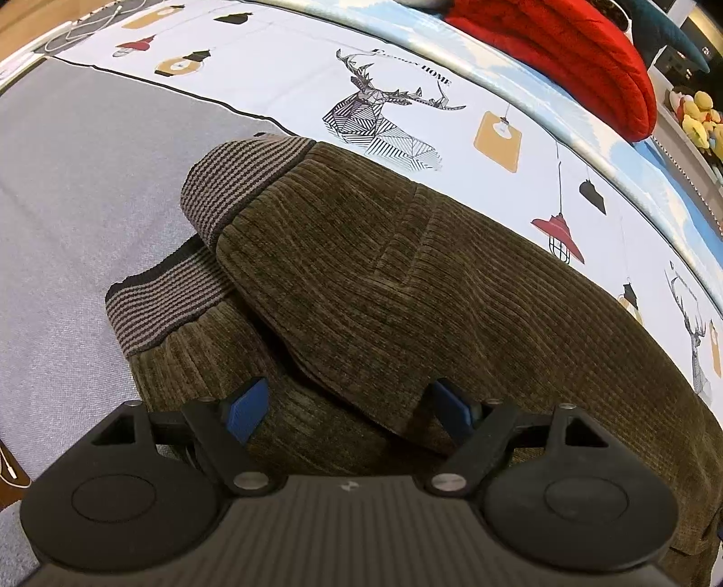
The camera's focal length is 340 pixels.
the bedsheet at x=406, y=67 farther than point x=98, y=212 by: 19.0 cm
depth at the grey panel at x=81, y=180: 20.2 cm
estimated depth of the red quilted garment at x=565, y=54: 47.2 cm
